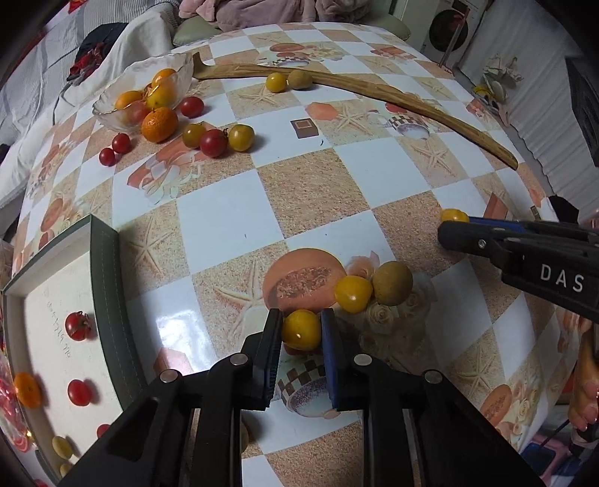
Input: Work out how far the spot at pixel [179, 173] is from the camera's viewpoint.
A) 0.288 metres
B) 0.161 metres
C) 0.513 metres
Output: B
Input: What is the Euclidean distance between the spot at pixel [337, 442] and the spot at pixel [228, 302]?
A) 0.115 metres
B) 0.046 metres
C) 0.073 metres
Output: A
Input: What's the z-distance of the spot at pixel [280, 116] from the camera?
A) 0.291 metres
B) 0.185 metres
C) 0.118 metres
D) 0.455 metres
Output: B
Input: distance from the spot at pixel [204, 362] to the spot at pixel [179, 173]?
A) 0.091 metres
B) 0.036 metres
C) 0.144 metres
D) 0.057 metres
Output: C
Input: The spot at pixel [110, 193] is less than 0.07 metres from camera, true?
A) Yes
B) No
Output: B
Input: Find the depth of the spot at pixel [337, 442].
A) 0.067 metres
B) 0.181 metres
C) 0.110 metres
Output: C
